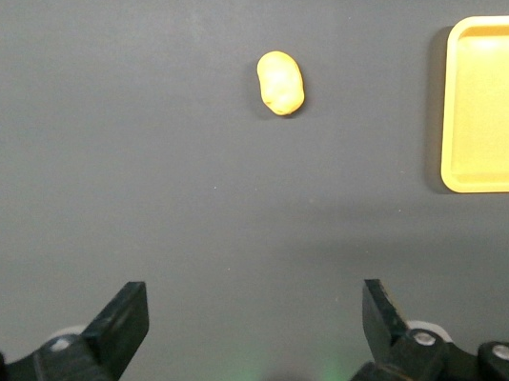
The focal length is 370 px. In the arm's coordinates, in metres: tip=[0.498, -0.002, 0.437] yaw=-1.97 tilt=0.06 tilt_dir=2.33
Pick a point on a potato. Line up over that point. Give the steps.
Potato: pixel (281, 83)
Spot straight below the gripper: (279, 164)
Offset right in the image ~ 0.007 m
Offset up in the image ~ 0.125 m
Image right, in the arm's axes = (cos(yaw), sin(yaw)) = (cos(-1.97), sin(-1.97)) = (-0.389, -0.921)
Image up, in the arm's axes = (-sin(yaw), cos(yaw)) = (0.921, -0.389)
Move = offset right * image right + offset up * image up = 0.007 * (-0.389, -0.921) + 0.125 * (0.921, -0.389) = (0.112, -0.055) m
New position = tip + move = (0.498, -0.002) + (0.112, -0.055) = (0.610, -0.057) m
Length of the move = sqrt(0.112**2 + (-0.055)**2) = 0.125 m
Already lined up (within 0.02 m)? 0.125 >= 0.02, so no
